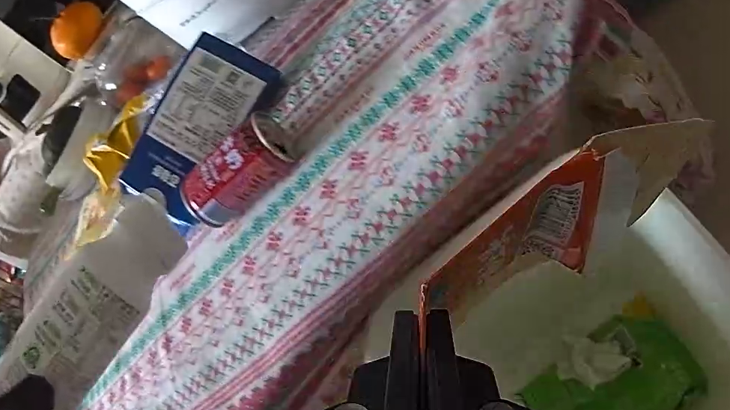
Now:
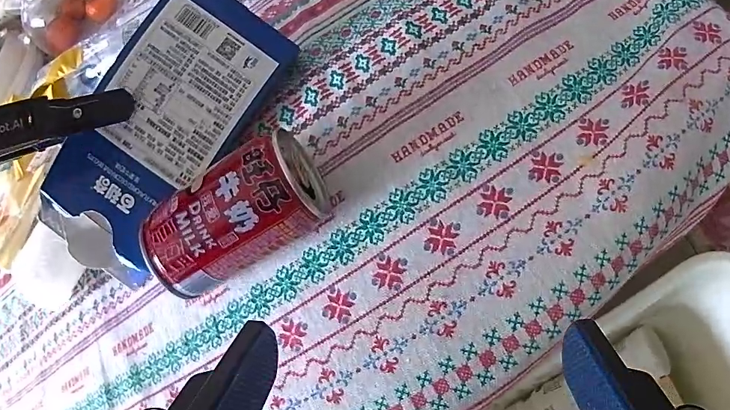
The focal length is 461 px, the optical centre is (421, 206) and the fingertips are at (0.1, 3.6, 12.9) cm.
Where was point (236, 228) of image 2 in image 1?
[230, 166]
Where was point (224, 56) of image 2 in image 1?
[230, 82]
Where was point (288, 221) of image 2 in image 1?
[263, 163]
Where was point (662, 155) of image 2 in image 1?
[487, 73]
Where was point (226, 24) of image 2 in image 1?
[230, 62]
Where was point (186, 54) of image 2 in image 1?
[206, 84]
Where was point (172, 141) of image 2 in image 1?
[201, 139]
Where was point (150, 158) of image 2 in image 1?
[188, 150]
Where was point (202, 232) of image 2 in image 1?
[213, 172]
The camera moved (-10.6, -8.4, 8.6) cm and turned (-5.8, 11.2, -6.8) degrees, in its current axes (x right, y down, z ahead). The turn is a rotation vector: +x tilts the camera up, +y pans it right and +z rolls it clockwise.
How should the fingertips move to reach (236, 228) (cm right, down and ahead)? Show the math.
In image 1: (230, 166)
Lens distortion: small
With the camera's turn undone = (230, 166) rotated by (5.8, -11.2, 6.8) degrees = (119, 80)
Disparity in y = 80 - 228 = -148 px
Pixels from centre = 80 - 206 = -126 px
Depth = (focal length * move down - pixels from centre * move ahead) / disparity = (461 * (-8.4) - (-126) * 8.6) / (-148) = (-3872.4 - (-1083.6)) / (-148) = -2788.8 / (-148) = 18.8 cm
Right of the camera ≈ -8.0 cm
Down from the camera ≈ 1.0 cm
From the fingertips = (right, down, depth) - fingertips = (-8.0, 1.0, 18.8) - (0.1, 3.6, 12.9) = (-8.1, -2.6, 5.9) cm
Would the fingertips close on that exact spot? no
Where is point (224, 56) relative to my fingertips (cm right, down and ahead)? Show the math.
In image 1: (230, 82)
Lens distortion: significant, but it mostly cancels in the depth
With the camera's turn undone = (230, 82) rotated by (5.8, -11.2, 6.8) degrees = (126, -18)
Disparity in x = 126 - 224 = -98 px
Pixels from centre = 126 - 421 = -295 px
Depth = (focal length * move right - pixels from centre * move ahead) / disparity = (461 * (-10.6) - (-295) * 8.6) / (-98) = (-4886.6 - (-2537)) / (-98) = -2349.6 / (-98) = 24.0 cm
Right of the camera ≈ -11.5 cm
Down from the camera ≈ -8.7 cm
From the fingertips = (right, down, depth) - fingertips = (-11.5, -8.7, 24.0) - (0.1, 3.6, 12.9) = (-11.6, -12.3, 11.1) cm
Would the fingertips close on that exact spot? no
